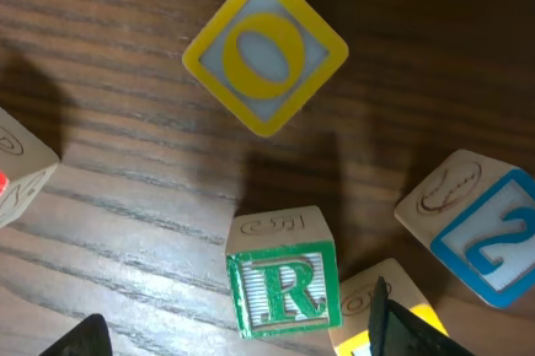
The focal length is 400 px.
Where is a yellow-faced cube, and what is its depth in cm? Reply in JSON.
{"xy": [267, 52], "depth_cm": 9.4}
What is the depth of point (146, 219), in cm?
14.0
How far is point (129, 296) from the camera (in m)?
0.15
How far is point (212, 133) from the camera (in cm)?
13.0
